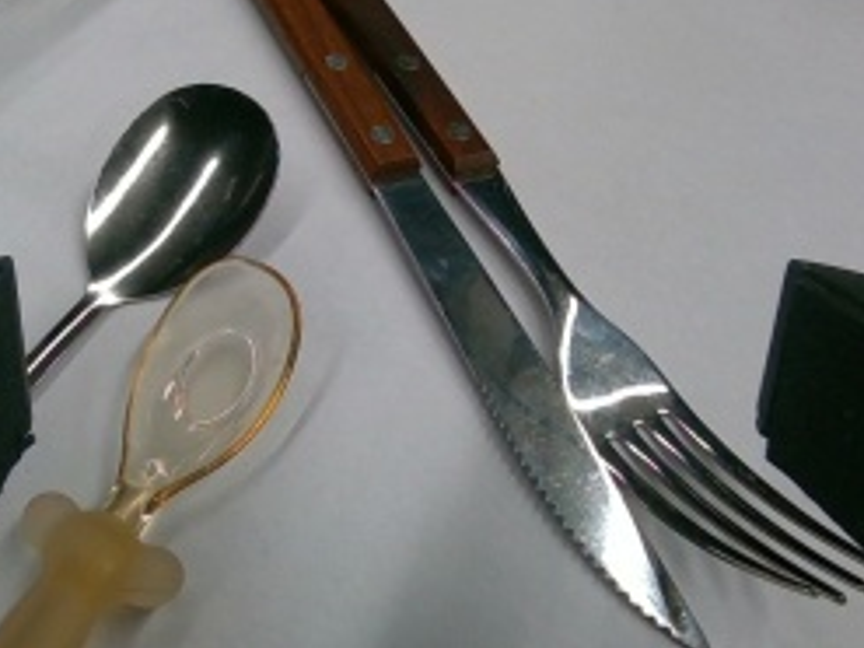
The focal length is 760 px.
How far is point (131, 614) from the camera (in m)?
0.12
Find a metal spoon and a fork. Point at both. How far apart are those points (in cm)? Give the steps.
Metal spoon: pixel (166, 187), depth: about 16.1 cm
Fork: pixel (564, 324), depth: about 15.9 cm
Gap in the image plane: about 8.9 cm
Depth gap = 16.1 - 15.9 = 0.2 cm
Total distance = sqrt(gap in the image plane^2 + depth gap^2) = sqrt(8.9^2 + 0.2^2) = 8.9 cm
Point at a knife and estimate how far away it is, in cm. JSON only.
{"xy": [425, 236], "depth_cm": 16.7}
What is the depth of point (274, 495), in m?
0.13
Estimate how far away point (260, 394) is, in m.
0.15
